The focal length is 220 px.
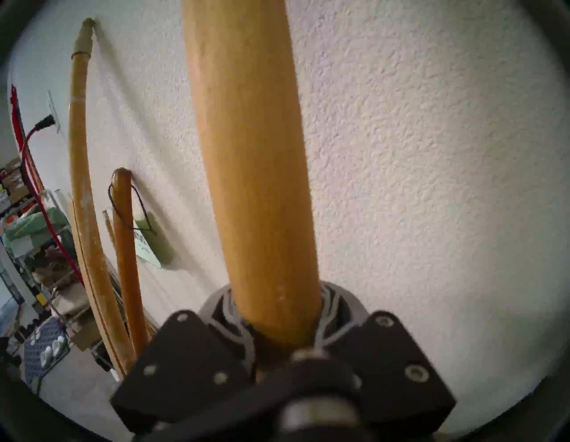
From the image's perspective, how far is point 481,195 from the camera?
130 millimetres

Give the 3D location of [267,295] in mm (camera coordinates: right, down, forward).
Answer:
(-5, 28, 75)

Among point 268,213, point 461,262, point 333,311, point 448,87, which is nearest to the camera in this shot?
point 268,213

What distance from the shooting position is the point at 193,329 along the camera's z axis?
0.238 ft

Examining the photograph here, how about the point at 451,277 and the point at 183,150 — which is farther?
the point at 183,150

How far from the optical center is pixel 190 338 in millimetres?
68

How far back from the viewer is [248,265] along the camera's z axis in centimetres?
7.1

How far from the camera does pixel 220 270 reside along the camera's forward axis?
13.65 inches

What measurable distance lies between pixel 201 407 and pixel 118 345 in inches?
11.79

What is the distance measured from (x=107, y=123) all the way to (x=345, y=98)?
365 mm

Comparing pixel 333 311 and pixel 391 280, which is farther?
pixel 391 280

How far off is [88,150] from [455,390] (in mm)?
785

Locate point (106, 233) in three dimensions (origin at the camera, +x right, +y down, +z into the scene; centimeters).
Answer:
(-54.2, 5.2, 60.7)

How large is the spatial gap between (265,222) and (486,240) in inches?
6.99

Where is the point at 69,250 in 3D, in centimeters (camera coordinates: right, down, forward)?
(-100.0, 15.8, 84.8)

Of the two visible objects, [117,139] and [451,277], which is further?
[117,139]

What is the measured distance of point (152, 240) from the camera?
424 mm

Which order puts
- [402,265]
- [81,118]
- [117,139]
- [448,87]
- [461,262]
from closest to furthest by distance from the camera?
[448,87], [461,262], [402,265], [81,118], [117,139]

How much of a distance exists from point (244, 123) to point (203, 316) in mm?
73

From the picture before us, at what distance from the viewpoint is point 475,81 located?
0.330 feet

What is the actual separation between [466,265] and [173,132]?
0.322m

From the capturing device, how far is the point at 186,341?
0.216ft

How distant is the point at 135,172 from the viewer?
32.7cm
